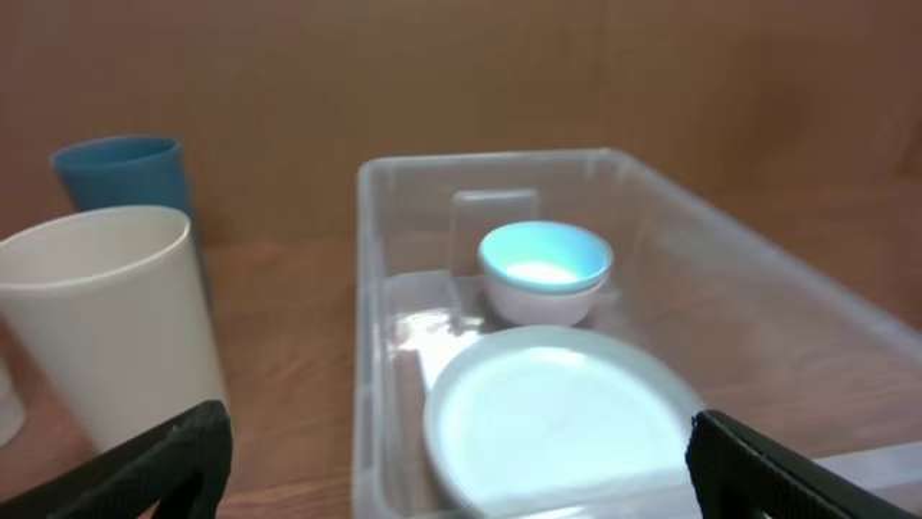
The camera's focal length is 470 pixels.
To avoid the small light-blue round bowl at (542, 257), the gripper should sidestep left.
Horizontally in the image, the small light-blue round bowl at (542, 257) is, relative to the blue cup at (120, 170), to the right.
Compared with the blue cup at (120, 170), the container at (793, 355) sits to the right in the photo.
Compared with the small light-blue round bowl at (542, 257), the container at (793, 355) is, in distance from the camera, closer.
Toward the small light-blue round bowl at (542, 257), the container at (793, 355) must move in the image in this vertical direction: up.
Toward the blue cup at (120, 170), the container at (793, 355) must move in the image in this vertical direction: up.
